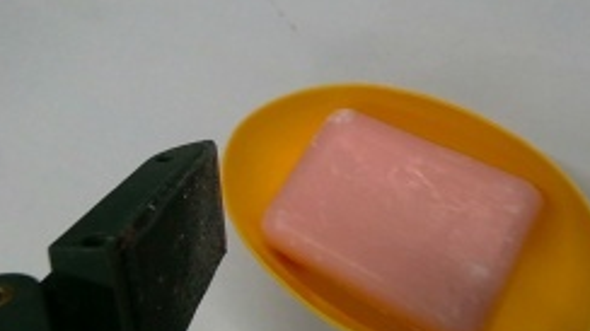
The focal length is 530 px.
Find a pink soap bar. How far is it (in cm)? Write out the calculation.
Position in the image: (397, 216)
Opposite edges: (291, 175), (507, 273)
Size in pixels = sqrt((507 - 291)^2 + (273 - 175)^2) = 237 px
Physical size: about 7.3 cm
Distance from the camera = focal length * physical size / size in pixels = 530 * 7.3 / 237 = 16.3 cm
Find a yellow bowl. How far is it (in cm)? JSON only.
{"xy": [557, 298], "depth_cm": 14.9}
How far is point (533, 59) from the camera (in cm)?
23.5
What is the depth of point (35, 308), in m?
0.061
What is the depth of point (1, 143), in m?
0.284
